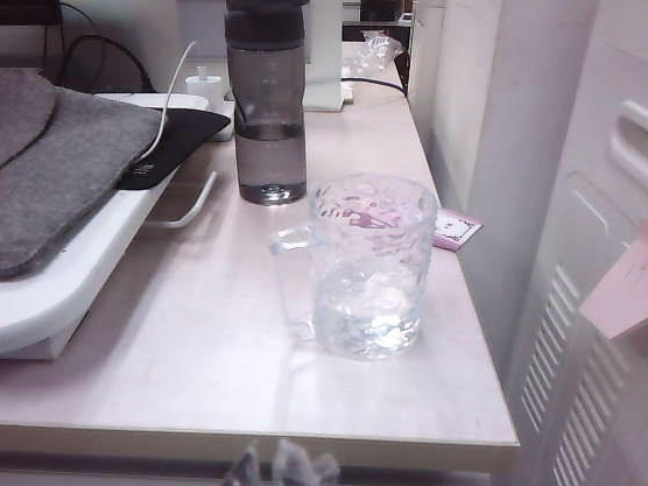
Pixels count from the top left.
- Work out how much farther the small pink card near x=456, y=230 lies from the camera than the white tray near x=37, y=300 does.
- approx. 18.1 centimeters
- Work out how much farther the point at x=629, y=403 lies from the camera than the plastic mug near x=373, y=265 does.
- approx. 6.3 centimeters
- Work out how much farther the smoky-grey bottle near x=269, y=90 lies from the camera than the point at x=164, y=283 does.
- approx. 6.7 centimeters
